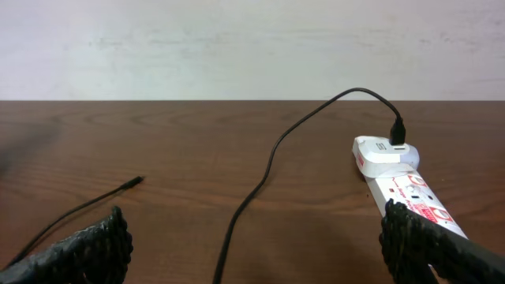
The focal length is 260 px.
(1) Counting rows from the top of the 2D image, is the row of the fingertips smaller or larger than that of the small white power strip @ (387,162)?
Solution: Larger.
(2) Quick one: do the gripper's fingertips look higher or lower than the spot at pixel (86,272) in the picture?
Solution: Higher.
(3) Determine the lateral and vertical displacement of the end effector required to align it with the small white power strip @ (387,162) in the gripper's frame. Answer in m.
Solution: Right 0.166 meters, down 0.082 meters.
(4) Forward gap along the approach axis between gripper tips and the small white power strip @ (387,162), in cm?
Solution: Approx. 20.2 centimeters.
